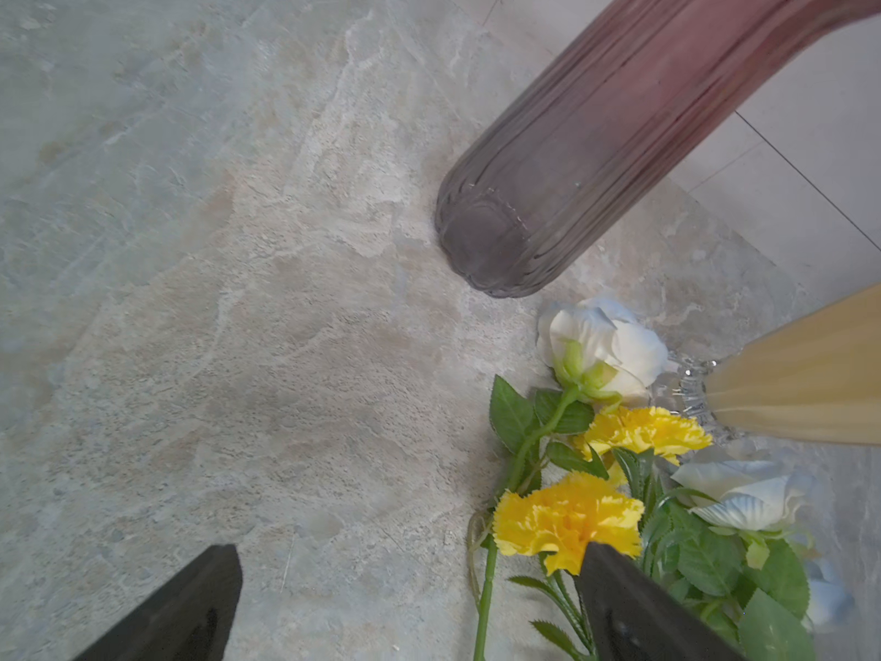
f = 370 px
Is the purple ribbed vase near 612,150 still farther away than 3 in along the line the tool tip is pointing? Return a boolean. True
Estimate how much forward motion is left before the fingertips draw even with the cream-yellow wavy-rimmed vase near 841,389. Looks like 4.6 in.
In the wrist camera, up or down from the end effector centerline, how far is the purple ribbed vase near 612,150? Go 3.4 in up.
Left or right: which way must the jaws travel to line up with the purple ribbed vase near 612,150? Going by the photo, right.
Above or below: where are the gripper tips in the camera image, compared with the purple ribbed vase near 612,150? The gripper tips appear below the purple ribbed vase near 612,150 in the camera image.
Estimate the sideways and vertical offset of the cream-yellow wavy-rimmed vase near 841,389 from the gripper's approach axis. The gripper should go 9.7 in right and 1.1 in down.
